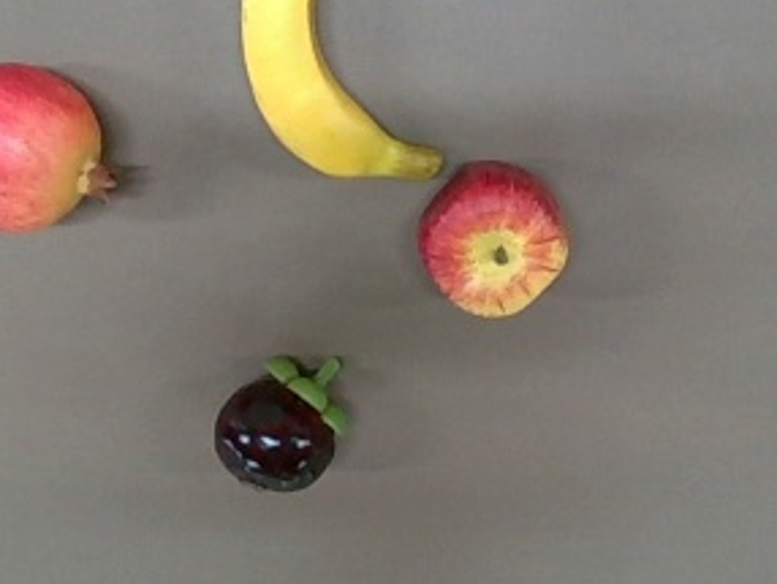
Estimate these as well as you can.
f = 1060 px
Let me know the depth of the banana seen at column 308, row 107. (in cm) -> About 48.6 centimeters.
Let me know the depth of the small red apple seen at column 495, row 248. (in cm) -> About 47.4 centimeters.
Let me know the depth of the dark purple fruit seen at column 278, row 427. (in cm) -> About 51.9 centimeters.
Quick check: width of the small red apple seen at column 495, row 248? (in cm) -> About 6.7 centimeters.
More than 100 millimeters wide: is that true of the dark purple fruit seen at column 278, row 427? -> No.
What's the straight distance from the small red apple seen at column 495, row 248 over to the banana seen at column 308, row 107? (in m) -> About 0.108 meters.
